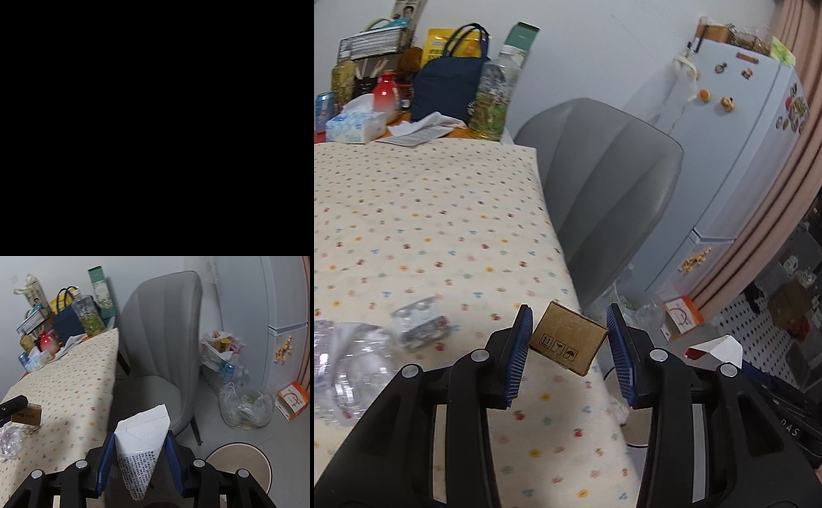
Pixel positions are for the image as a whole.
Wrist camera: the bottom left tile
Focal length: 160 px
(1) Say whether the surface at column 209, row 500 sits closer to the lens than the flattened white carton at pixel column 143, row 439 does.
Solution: Yes
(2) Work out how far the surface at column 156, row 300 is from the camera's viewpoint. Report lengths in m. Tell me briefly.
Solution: The surface at column 156, row 300 appears at a camera distance of 0.582 m.
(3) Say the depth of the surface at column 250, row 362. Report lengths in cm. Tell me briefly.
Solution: In camera coordinates, the surface at column 250, row 362 has a depth of 90.6 cm.
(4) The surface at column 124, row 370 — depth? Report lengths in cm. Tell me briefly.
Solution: The camera sees the surface at column 124, row 370 at a depth of 109.0 cm.
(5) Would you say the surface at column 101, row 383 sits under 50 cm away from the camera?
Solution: Yes
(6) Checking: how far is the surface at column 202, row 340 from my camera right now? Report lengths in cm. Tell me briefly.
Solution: The distance from the camera to the surface at column 202, row 340 is 111.4 cm.
